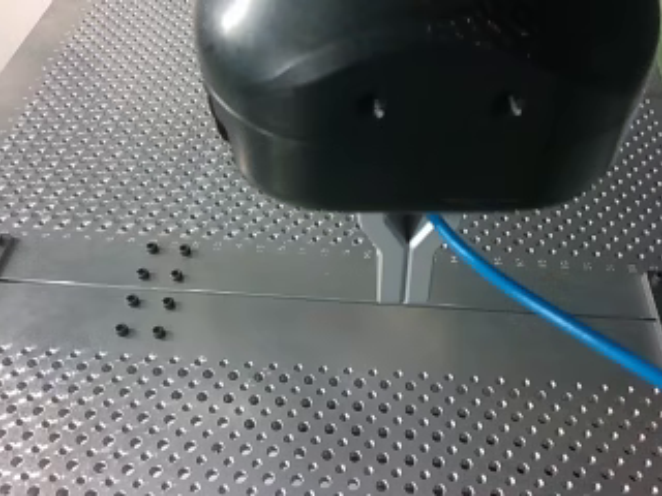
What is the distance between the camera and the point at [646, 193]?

Looks like 62.4 cm.

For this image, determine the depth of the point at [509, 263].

Roughly 56.8 cm from the viewpoint.

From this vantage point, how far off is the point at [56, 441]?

The depth is 46.4 cm.

